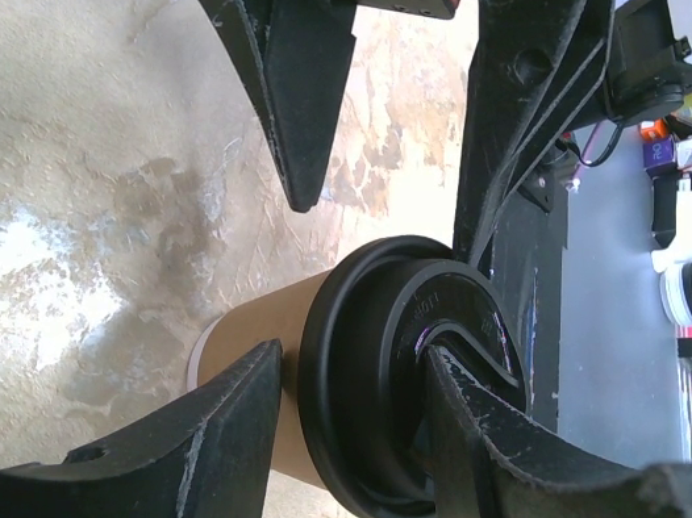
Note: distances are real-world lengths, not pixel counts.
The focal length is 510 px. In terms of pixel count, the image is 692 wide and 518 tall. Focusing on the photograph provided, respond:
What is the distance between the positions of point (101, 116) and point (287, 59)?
8.5cm

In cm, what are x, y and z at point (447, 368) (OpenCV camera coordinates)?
(2.4, 2.6, 11.9)

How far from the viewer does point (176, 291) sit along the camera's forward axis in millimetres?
211

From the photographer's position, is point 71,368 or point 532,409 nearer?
point 71,368

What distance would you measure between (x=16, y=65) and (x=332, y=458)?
0.170 m

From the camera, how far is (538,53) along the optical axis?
0.110m

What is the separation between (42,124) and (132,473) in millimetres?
165

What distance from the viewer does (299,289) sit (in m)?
0.167

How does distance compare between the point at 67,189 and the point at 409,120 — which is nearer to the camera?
the point at 67,189

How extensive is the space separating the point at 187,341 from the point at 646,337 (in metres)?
0.608

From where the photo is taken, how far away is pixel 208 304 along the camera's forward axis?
0.719ft

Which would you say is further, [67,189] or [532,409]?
[532,409]

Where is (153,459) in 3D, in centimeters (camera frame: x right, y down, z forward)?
(-2.7, 2.8, 7.2)

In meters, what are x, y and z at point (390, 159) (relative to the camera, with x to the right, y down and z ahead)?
(0.028, -0.062, 0.324)

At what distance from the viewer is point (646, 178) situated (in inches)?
28.93

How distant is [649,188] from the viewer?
2.413 feet

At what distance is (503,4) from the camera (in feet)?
0.341

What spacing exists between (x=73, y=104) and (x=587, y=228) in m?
0.492

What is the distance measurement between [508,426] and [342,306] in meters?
0.065

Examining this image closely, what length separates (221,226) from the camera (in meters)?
0.230

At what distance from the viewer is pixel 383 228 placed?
1.011 feet

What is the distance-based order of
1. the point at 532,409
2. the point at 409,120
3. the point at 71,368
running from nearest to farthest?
the point at 71,368, the point at 409,120, the point at 532,409

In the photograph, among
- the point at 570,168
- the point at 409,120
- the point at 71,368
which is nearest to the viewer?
the point at 71,368
